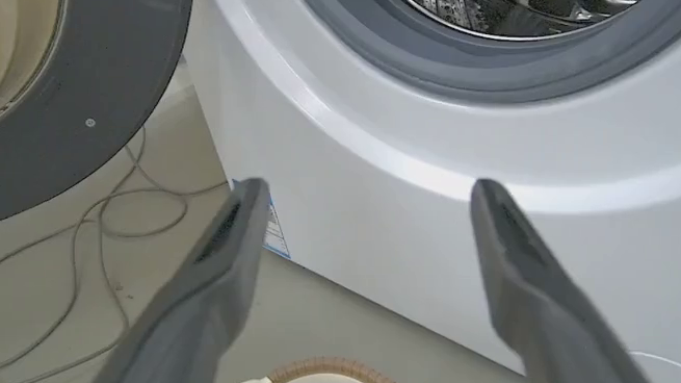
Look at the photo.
What's the depth to the door at column 112, row 56, in cm?
41.7 cm
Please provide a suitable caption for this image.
A robotic gripper positioned before an open front-loading washing machine.
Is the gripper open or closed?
The gripper is open.
Depth comparison between the surface at column 140, row 262 and the surface at column 396, row 230: which is farther?
the surface at column 140, row 262
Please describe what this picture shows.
The picture shows the front of a white front-loading washing machine with its round door open, viewed between two grey gripper fingers, with thin cables lying on the pale floor to the left and the rim of a round, light-coloured object at the bottom edge.
Could you figure out which of the surface at column 532, row 332 and the surface at column 96, row 341 is farther away?
the surface at column 96, row 341
Checking: how far is the surface at column 140, row 262 from the door at column 112, row 56, in cm?
42.2 cm
